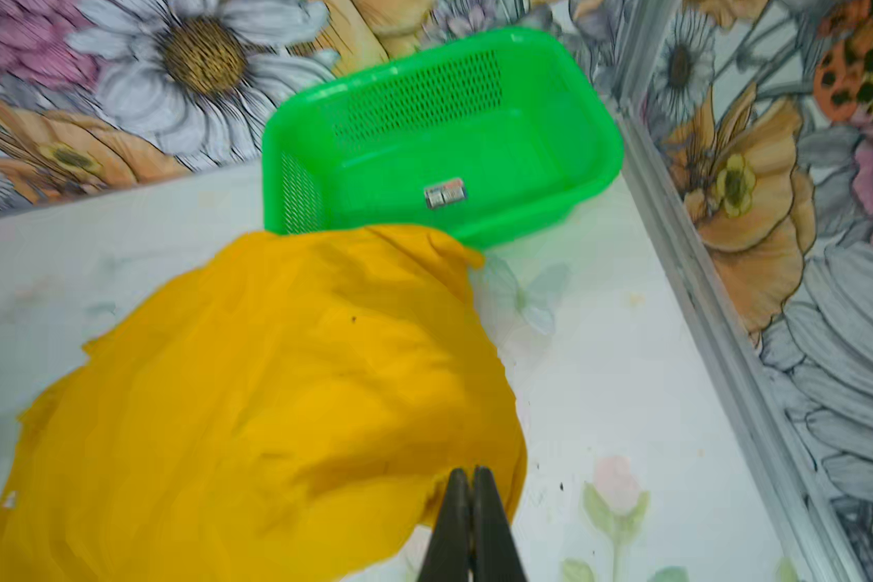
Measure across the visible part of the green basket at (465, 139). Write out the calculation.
Real span: about 37.3 cm
Opposite edges: (264, 207), (601, 104)
Span in the image = sqrt((601 - 264)^2 + (207 - 104)^2) = 352 px
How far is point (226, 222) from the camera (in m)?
0.49
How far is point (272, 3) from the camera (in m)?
0.40
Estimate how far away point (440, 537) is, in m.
0.07
